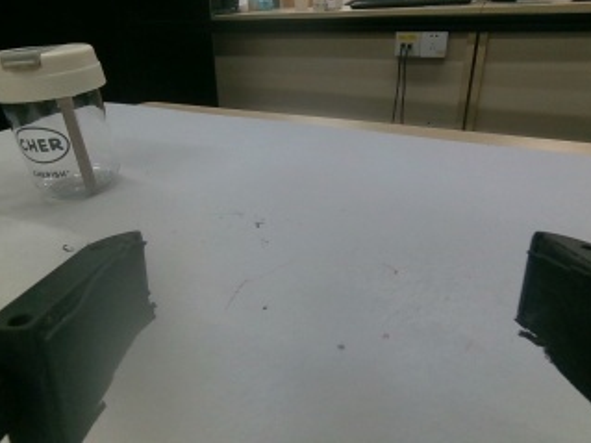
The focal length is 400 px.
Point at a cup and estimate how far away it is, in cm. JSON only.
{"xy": [50, 117], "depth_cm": 29.7}
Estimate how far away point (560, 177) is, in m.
0.33
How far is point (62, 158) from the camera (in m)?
0.31
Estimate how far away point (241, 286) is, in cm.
22.7
